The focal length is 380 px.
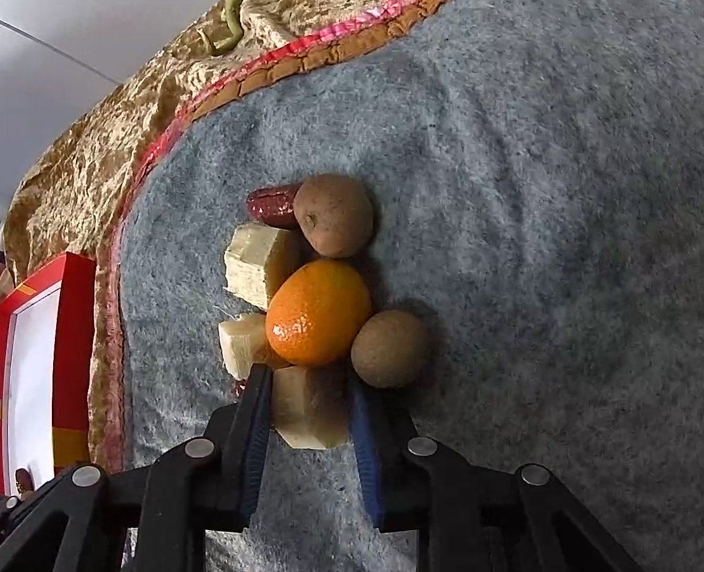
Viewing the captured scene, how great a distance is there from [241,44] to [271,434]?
0.220 meters

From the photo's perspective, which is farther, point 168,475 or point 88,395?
point 88,395

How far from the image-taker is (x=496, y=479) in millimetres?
72

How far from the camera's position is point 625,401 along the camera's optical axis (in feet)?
0.242

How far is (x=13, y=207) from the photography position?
29.7 cm

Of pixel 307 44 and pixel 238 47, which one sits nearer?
pixel 307 44

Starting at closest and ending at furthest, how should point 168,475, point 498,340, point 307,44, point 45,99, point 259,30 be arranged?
point 168,475, point 498,340, point 307,44, point 259,30, point 45,99

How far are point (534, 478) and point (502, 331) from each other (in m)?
0.041

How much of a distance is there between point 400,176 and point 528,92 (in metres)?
0.047

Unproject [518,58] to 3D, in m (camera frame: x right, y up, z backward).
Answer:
(0.050, 0.065, -0.088)

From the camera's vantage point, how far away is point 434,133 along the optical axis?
0.107m

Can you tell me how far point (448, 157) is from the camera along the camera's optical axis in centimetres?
10.6

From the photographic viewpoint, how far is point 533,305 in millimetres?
93

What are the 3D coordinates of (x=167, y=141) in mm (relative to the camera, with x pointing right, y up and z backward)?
(-97, 78, -176)

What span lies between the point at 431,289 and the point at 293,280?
1.58 inches

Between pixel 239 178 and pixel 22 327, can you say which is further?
pixel 22 327

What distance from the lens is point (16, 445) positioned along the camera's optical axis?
25.3 centimetres

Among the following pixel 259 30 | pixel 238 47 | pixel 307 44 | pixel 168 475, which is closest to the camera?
pixel 168 475

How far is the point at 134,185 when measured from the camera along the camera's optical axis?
0.194 metres

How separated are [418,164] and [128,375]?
17.3 cm

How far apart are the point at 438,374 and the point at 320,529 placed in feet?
0.212

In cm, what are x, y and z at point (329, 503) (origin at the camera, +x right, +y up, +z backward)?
(-0.6, -7.1, -11.0)

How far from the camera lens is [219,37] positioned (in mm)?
213
